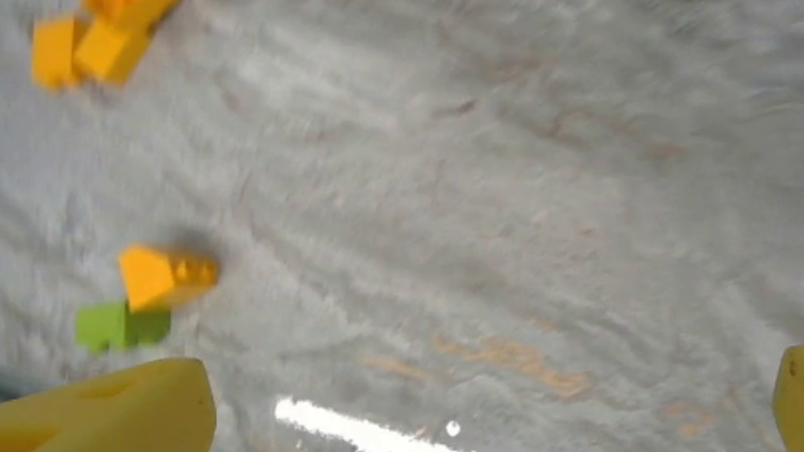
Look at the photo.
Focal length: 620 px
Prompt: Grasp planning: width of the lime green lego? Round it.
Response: ~0.02 metres

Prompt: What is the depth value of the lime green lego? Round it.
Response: ~0.31 metres

